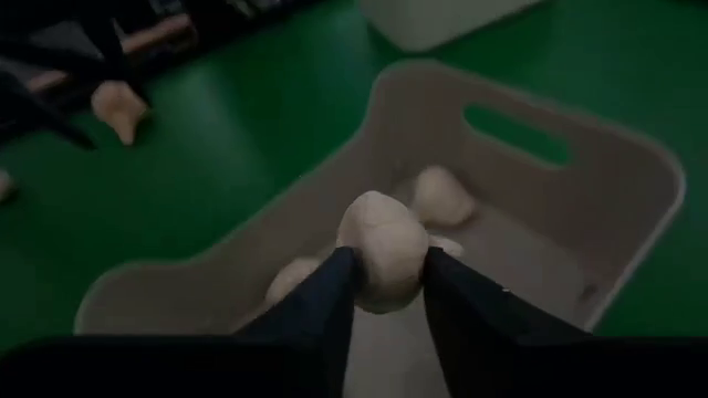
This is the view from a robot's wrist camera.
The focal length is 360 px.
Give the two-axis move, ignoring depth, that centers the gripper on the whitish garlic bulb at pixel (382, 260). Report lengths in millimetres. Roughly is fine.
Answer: Left by 4 mm, then up by 8 mm.
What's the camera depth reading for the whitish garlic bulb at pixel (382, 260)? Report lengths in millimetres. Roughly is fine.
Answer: 95 mm.
